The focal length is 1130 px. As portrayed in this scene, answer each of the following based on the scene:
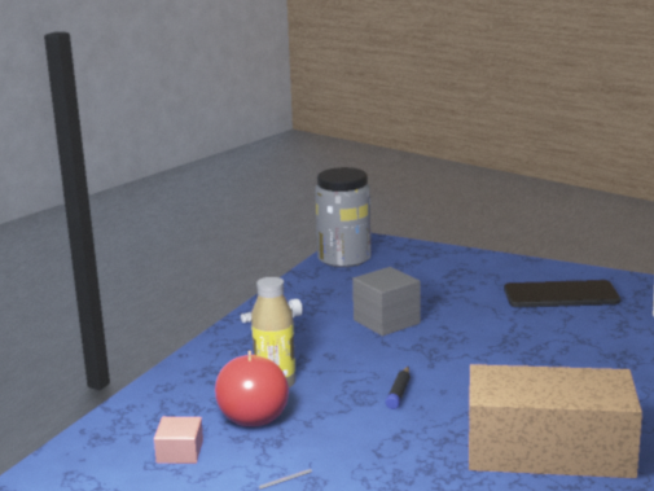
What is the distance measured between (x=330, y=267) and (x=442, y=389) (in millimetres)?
397

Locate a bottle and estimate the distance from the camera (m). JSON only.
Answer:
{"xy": [273, 327], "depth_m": 1.271}

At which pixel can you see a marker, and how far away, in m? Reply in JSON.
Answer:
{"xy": [398, 389], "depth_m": 1.265}

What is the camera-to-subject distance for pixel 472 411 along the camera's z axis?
3.641ft

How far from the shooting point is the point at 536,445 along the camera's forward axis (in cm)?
111.5

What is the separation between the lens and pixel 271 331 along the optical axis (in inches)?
50.10

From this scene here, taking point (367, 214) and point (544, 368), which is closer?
point (544, 368)

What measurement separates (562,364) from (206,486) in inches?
18.36

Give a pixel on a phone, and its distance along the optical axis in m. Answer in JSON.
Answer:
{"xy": [561, 293], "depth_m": 1.515}

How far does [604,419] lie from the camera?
1096 millimetres

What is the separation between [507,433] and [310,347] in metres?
0.353

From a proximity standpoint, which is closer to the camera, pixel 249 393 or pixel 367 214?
pixel 249 393

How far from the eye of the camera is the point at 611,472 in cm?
111.6

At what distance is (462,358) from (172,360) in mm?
353

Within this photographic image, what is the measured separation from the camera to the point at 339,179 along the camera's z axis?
1607 millimetres

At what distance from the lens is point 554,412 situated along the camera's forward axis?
1.100 meters

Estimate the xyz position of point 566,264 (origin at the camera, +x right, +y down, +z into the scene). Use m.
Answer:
(0.339, 0.028, 1.628)

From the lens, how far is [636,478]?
3.661 ft

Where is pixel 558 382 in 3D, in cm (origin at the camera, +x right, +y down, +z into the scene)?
(23.1, 13.7, 114.5)
